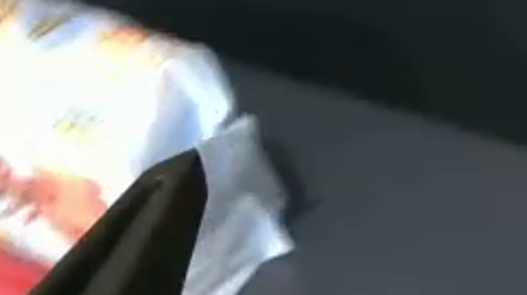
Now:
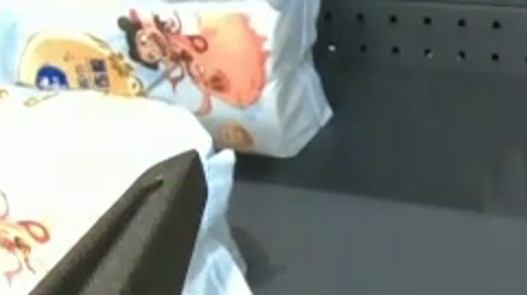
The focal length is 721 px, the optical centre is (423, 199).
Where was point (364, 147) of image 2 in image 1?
[430, 51]
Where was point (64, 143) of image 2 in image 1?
[67, 98]
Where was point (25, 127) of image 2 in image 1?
[29, 68]
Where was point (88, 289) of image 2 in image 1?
on the gripper
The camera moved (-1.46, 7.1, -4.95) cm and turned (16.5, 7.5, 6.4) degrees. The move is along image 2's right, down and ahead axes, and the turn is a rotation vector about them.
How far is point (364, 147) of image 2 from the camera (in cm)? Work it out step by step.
In image 1: (430, 51)
Lens distortion: small
With the camera's turn undone = (430, 51) rotated by (-16.5, -7.5, -6.4) degrees = (331, 266)
Shift in y = 266 - 147 = 119 px
Pixels from centre = 266 - 199 = 67 px
Depth = (focal length * move down - pixels from centre * move ahead) / shift = (721 * 7.1 - 67 * (-4.95)) / 119 = (5119.1 - (-331.65)) / 119 = 5450.75 / 119 = 45.8 cm
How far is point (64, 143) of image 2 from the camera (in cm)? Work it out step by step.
In image 1: (67, 98)
Lens distortion: small
With the camera's turn undone = (67, 98) rotated by (-16.5, -7.5, -6.4) degrees = (-62, 357)
Shift in y = 357 - 143 = 214 px
Pixels from centre = 357 - 199 = 158 px
Depth = (focal length * move down - pixels from centre * move ahead) / shift = (721 * 7.1 - 158 * (-4.95)) / 214 = (5119.1 - (-782.1)) / 214 = 5901.2 / 214 = 27.6 cm
